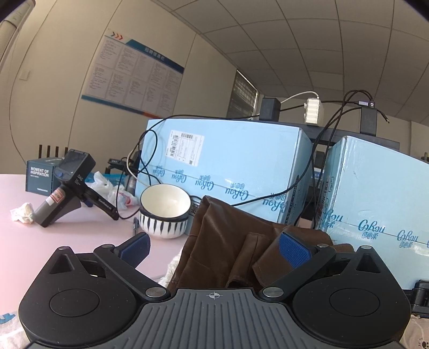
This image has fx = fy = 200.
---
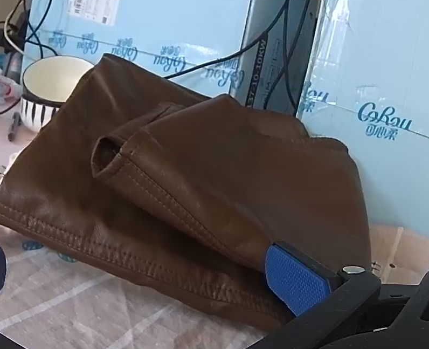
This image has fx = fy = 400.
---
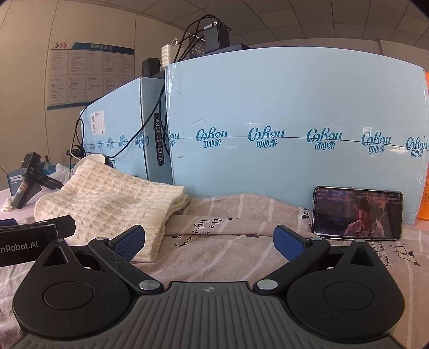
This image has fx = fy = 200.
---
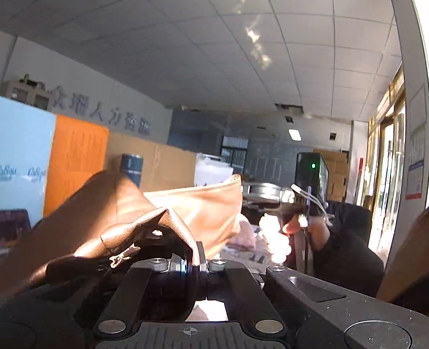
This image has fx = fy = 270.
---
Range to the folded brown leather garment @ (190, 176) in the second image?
Approximately 21.7 centimetres
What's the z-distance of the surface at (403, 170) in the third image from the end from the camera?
Approximately 35.7 centimetres
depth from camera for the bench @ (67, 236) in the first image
Approximately 28.9 centimetres
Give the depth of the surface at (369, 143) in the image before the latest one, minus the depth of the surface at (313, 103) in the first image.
-14.4 centimetres
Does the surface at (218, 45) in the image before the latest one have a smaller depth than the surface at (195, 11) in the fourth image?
Yes
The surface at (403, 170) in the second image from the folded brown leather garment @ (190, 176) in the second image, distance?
Approximately 24.0 centimetres
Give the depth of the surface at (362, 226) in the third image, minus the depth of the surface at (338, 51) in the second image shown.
-14.3 centimetres
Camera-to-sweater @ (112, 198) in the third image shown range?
Approximately 28.7 centimetres
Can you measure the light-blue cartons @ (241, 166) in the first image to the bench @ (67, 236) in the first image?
Approximately 36.3 centimetres
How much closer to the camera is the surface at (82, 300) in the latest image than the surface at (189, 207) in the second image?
14.7 centimetres
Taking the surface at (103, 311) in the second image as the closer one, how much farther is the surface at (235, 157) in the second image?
Approximately 8.4 centimetres
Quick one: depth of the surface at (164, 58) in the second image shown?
Approximately 47.7 centimetres
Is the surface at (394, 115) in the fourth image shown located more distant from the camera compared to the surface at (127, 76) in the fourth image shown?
No
